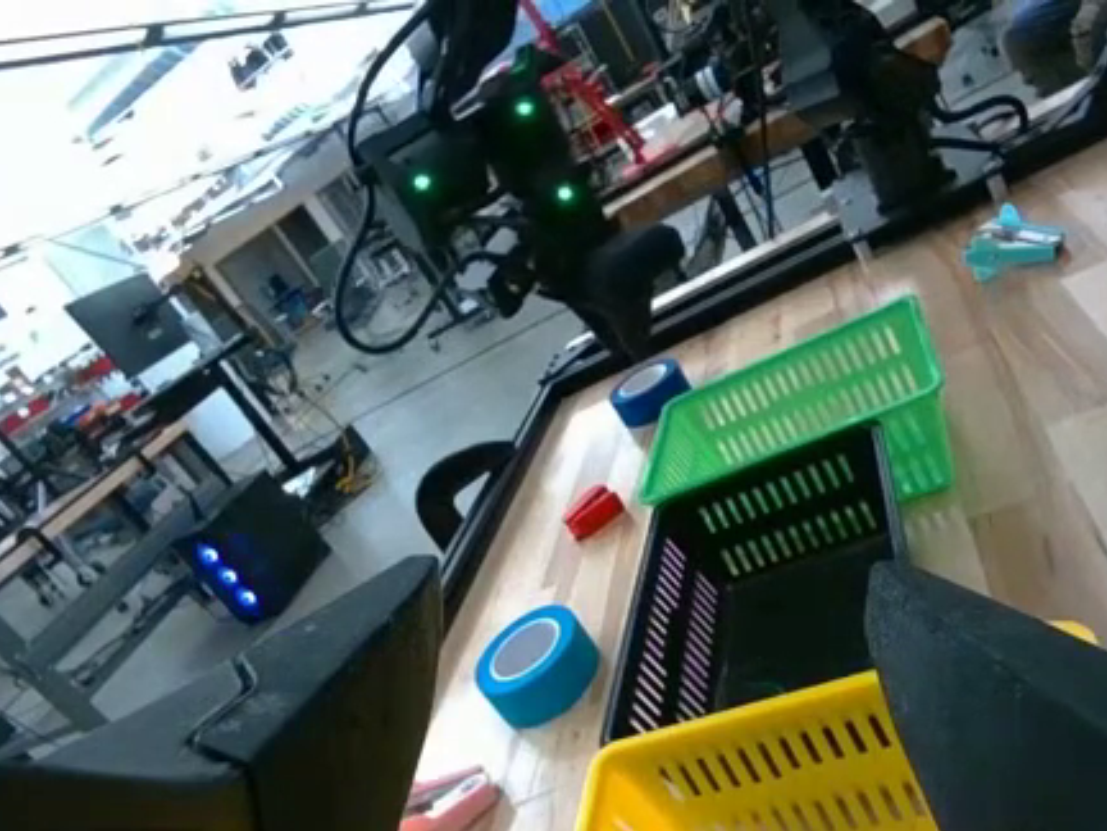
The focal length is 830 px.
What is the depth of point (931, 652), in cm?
8.9
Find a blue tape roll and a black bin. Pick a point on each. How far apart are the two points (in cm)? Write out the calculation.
Blue tape roll: pixel (539, 663), depth ≈ 40.9 cm
Black bin: pixel (767, 547), depth ≈ 40.1 cm
Gap in the image plane ≈ 12.5 cm
Depth gap = 40.9 - 40.1 = 0.8 cm
Straight-line distance = √(gap in the image plane² + depth gap²) = √(12.5² + 0.8²) = 12.5 cm
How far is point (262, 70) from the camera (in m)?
4.327
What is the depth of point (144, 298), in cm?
355.2
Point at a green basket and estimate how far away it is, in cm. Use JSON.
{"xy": [857, 375], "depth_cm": 45.9}
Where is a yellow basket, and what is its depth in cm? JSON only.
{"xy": [754, 811], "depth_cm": 27.0}
